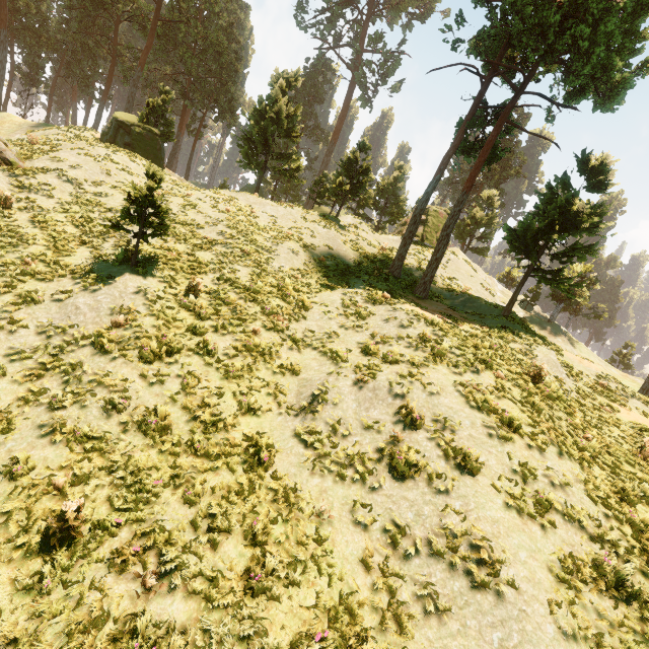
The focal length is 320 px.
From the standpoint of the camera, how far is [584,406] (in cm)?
1288

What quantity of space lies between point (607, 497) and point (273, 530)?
8.00 meters

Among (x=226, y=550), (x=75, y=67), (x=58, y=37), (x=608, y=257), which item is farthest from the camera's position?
(x=608, y=257)

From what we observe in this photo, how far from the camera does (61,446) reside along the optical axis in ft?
23.0

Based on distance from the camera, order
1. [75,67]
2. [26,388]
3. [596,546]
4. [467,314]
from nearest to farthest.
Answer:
[596,546] < [26,388] < [467,314] < [75,67]

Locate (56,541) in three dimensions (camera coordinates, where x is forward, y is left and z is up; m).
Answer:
(5.39, 4.45, -3.59)

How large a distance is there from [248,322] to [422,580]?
8.59 meters

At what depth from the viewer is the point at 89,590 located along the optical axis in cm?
500

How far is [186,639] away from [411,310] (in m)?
11.6

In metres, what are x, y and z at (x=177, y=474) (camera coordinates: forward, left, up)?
(6.85, 3.09, -3.16)

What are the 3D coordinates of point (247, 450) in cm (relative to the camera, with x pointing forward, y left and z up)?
(748, 176, -291)

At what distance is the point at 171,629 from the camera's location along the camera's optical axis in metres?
4.73

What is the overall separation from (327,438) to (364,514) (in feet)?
6.25

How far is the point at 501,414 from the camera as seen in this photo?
891 cm

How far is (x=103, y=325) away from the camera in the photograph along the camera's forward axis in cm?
1006

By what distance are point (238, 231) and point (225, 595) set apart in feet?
52.9

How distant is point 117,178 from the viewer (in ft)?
63.1

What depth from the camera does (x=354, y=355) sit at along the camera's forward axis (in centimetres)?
1098

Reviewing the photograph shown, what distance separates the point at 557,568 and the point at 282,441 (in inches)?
238

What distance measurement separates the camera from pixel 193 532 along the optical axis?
19.2ft

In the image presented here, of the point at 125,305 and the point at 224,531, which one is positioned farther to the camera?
the point at 125,305

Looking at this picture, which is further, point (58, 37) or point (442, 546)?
point (58, 37)

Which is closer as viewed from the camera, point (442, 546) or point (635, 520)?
point (442, 546)
